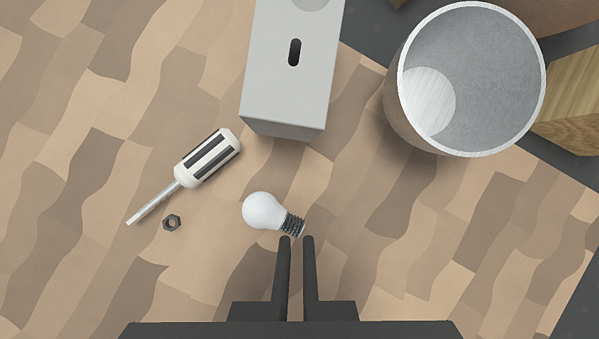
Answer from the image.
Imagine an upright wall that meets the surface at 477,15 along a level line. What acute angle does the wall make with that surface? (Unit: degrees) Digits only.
2
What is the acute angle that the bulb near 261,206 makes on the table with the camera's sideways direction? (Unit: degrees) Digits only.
27
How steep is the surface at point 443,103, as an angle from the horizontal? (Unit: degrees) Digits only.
0
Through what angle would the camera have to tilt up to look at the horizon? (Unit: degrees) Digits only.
86
